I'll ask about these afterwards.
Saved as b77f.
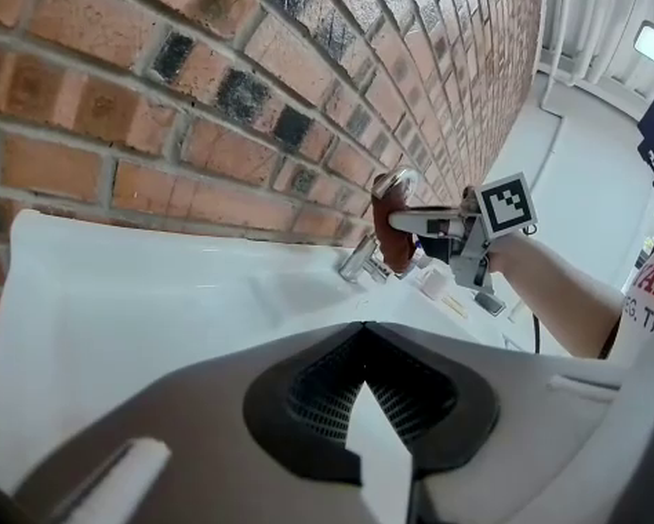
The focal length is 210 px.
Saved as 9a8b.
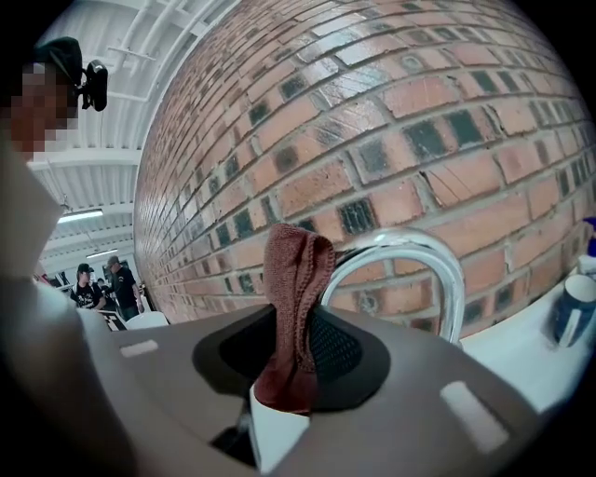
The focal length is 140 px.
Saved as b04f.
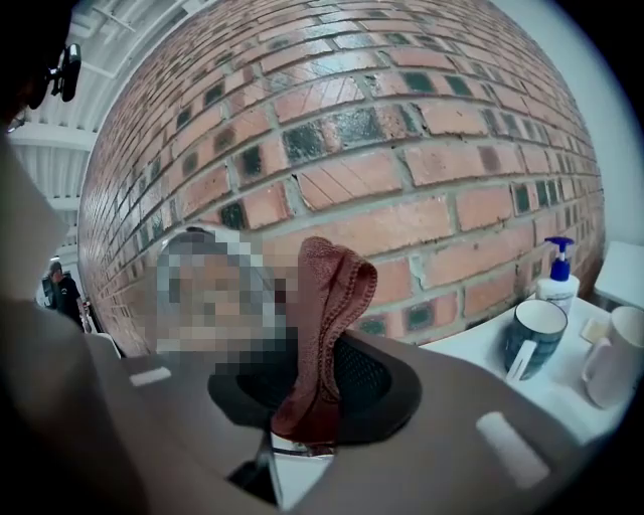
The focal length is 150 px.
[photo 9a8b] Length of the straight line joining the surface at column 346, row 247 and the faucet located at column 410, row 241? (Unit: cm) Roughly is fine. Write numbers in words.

Eleven centimetres.

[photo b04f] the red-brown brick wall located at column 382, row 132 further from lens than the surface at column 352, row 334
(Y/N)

Y.

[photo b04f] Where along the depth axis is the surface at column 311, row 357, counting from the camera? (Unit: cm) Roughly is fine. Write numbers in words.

Nine centimetres.

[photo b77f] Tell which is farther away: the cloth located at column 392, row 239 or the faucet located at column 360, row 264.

The faucet.

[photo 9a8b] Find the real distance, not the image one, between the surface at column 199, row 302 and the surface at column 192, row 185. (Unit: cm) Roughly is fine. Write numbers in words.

Forty-four centimetres.

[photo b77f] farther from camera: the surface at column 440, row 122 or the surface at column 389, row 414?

The surface at column 440, row 122.

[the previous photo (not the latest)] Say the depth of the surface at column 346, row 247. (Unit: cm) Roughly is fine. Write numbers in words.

Nineteen centimetres.

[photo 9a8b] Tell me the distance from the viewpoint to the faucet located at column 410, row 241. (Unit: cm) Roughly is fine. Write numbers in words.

Eight centimetres.

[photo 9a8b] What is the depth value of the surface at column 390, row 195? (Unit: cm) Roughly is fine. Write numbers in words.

Fifteen centimetres.

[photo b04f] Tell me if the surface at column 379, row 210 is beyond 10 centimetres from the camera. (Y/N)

Y.

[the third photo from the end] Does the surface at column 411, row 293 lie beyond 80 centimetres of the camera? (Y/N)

N.

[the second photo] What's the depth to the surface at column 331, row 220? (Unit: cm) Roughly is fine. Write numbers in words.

Nineteen centimetres.

